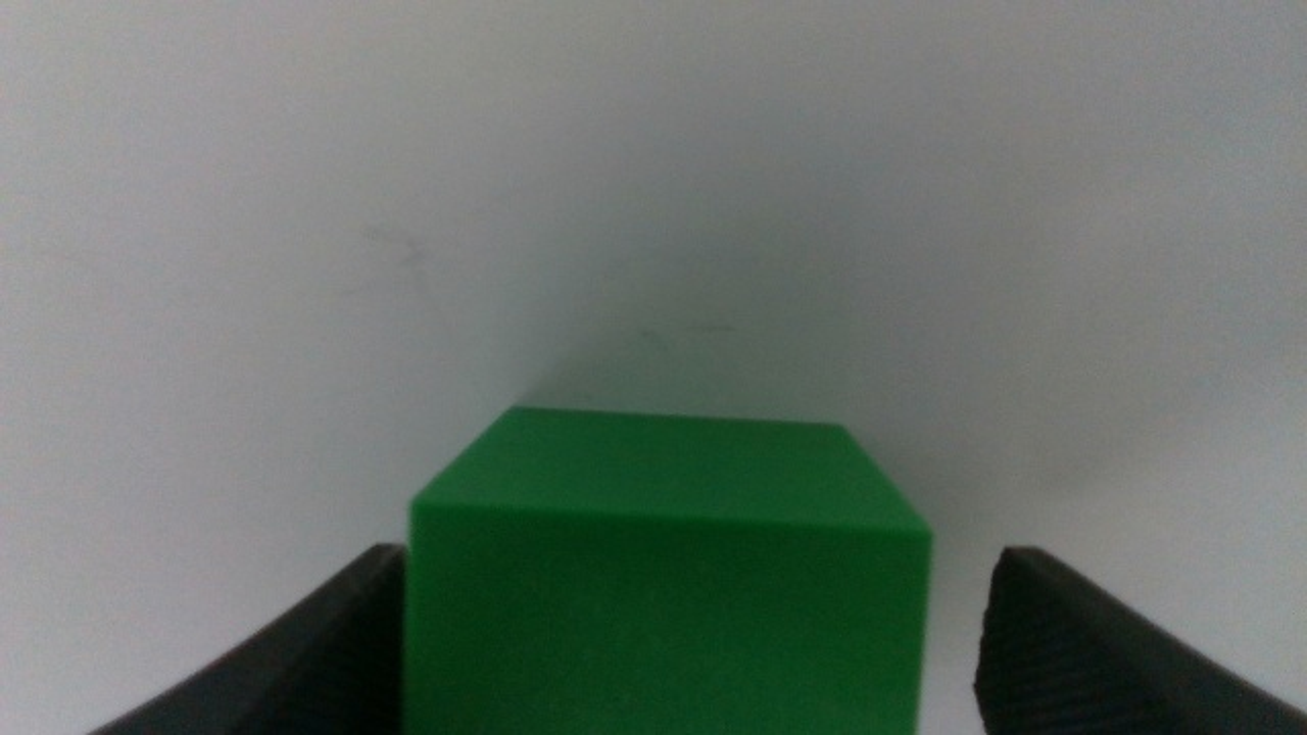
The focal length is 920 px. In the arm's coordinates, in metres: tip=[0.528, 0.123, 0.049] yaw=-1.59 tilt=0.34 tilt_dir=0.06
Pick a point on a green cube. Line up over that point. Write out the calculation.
Green cube: pixel (672, 572)
Where the gripper would land: (696, 620)
Gap right in the image ≈ -0.003 m
Gap up in the image ≈ 0.013 m
Image right, in the arm's axes = (cos(yaw), sin(yaw)) = (cos(-1.59), sin(-1.59)) = (-0.019, -1.000)
Image up, in the arm's axes = (-sin(yaw), cos(yaw)) = (1.000, -0.019)
Move = gap right × image right + gap up × image up = -0.003 × (-0.019, -1.000) + 0.013 × (1.000, -0.019) = (0.013, 0.003) m
New position = tip + move = (0.528, 0.123) + (0.013, 0.003) = (0.541, 0.126) m
Distance to move = √(0.013² + 0.003²) = 0.013 m
Lined up before the move (within 0.02 m)? 0.013 < 0.02, so yes
